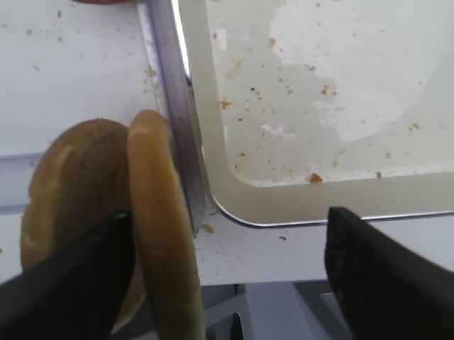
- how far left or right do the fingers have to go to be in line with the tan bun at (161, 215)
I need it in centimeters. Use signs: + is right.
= -2.0
